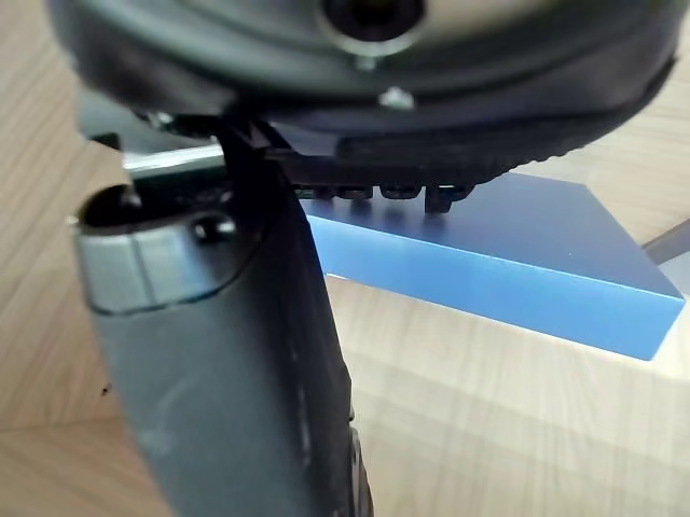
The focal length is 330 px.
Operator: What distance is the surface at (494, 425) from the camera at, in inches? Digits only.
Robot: 12.8
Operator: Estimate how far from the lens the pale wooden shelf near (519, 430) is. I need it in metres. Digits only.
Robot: 0.320
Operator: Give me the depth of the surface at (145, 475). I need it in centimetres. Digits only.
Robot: 24.3
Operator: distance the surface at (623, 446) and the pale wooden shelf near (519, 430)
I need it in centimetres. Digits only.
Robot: 9.3
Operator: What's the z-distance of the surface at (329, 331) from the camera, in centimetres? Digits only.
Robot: 7.4
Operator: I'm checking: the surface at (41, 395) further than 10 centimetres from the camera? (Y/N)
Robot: Y
